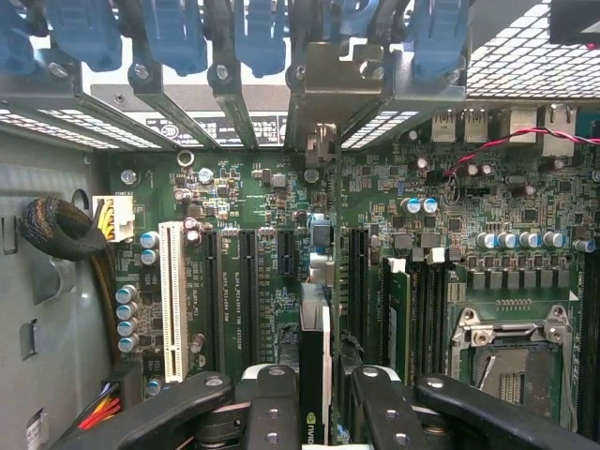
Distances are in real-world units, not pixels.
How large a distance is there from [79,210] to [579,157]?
0.897 ft

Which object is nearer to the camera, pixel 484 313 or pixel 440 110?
pixel 440 110

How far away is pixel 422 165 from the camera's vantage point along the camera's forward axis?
0.201 m

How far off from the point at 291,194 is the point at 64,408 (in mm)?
151

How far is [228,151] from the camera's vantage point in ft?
0.672

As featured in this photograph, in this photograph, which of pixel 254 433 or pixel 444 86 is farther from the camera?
pixel 444 86

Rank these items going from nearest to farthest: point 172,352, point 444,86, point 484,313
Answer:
point 444,86
point 172,352
point 484,313

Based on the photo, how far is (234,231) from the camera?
8.18 inches

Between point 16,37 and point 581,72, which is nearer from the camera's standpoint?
point 16,37

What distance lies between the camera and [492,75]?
0.466 ft

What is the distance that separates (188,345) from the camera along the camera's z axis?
0.683ft

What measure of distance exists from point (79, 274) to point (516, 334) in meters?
0.246

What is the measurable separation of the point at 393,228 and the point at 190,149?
0.401ft

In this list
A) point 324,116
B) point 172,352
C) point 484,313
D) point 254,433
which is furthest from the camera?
point 484,313

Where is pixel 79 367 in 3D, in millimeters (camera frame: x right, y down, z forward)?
(-109, 69, 181)

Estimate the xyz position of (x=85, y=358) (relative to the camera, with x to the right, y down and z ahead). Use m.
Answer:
(-0.109, 0.066, 0.187)

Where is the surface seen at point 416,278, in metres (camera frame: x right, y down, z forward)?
(0.068, 0.029, 0.213)

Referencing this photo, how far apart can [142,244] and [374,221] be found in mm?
130

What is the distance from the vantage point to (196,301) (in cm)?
20.8

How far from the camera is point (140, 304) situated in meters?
0.206

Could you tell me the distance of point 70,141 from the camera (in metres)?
0.162

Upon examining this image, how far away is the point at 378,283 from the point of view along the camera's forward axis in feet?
0.701

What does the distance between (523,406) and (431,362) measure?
0.217 feet
